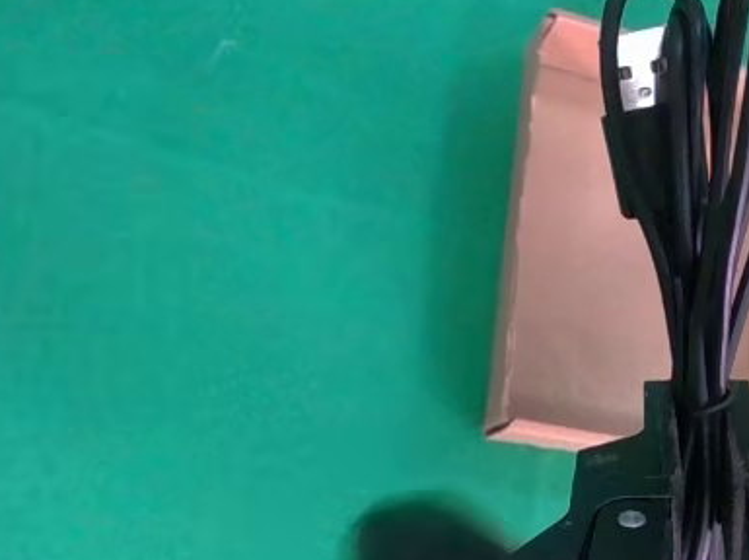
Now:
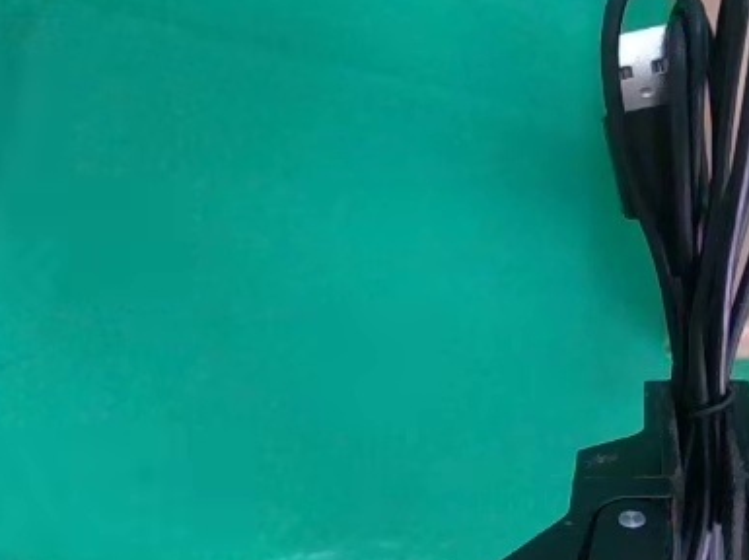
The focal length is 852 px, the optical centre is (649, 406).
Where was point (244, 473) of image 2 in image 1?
[56, 531]
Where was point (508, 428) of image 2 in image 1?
[322, 501]
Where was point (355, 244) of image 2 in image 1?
[189, 321]
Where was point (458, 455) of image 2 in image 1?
[270, 524]
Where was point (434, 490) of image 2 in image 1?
[244, 556]
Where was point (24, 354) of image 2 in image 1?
out of view
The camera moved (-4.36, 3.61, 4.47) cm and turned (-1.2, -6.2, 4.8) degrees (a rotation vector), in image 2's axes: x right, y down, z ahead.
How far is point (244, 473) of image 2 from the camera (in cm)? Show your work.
Same point in image 1: (56, 531)
Lens distortion: too large to triangulate
Depth by eye ~ 32.0 cm
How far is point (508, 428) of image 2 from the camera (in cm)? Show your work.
Same point in image 1: (322, 501)
Lens distortion: small
With the camera's turn undone = (322, 501) rotated by (1.2, 6.2, -4.8) degrees = (432, 502)
Shift in x = 432 - 508 = -76 px
Pixels from centre = 432 - 649 = -217 px
Depth = (focal length * move right - pixels from centre * move ahead) / shift = (852 * (-4.36) - (-217) * 4.47) / (-76) = (-3714.72 - (-969.99)) / (-76) = -2744.73 / (-76) = 36.1 cm
